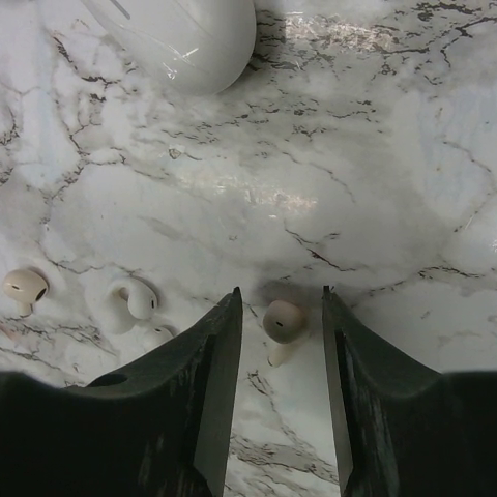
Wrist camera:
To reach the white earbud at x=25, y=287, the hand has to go left.
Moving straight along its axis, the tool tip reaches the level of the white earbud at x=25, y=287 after 0.030 m.
